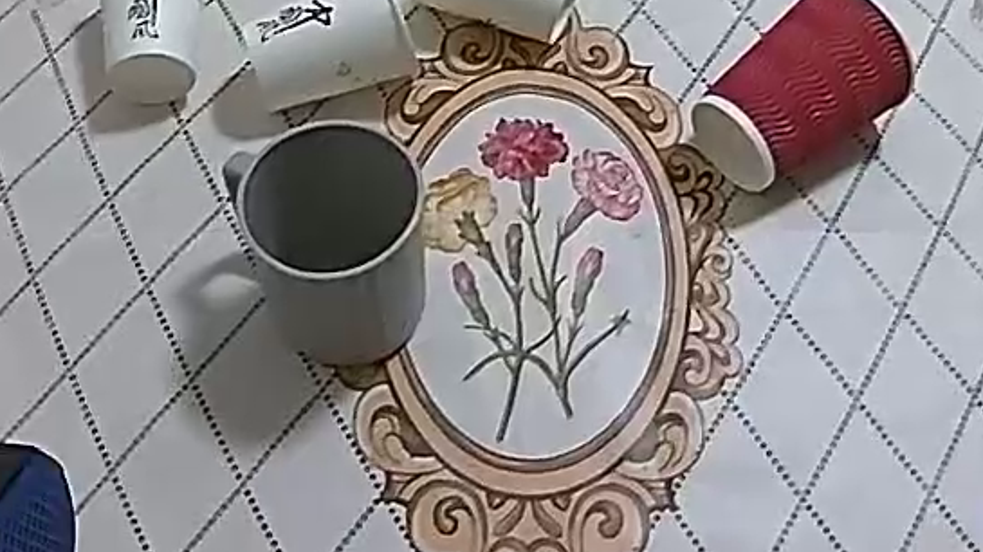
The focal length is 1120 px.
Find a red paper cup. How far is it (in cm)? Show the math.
Position in the image: (825, 73)
Endpoints: (725, 174), (884, 15)
Span in pixels = sqrt((884 - 725)^2 + (174 - 15)^2) = 225 px
Physical span: about 12.8 cm
Depth = focal length * physical span / span in pixels = 1120 * 12.8 / 225 = 63.7 cm
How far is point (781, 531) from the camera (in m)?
0.507
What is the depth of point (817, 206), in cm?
62.4
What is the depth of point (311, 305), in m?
0.498
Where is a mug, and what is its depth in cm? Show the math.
Position in the image: (323, 202)
Endpoints: (303, 125), (385, 360)
Span in pixels = sqrt((385 - 303)^2 + (360 - 125)^2) = 249 px
Physical span: about 12.2 cm
Depth = focal length * physical span / span in pixels = 1120 * 12.2 / 249 = 54.9 cm
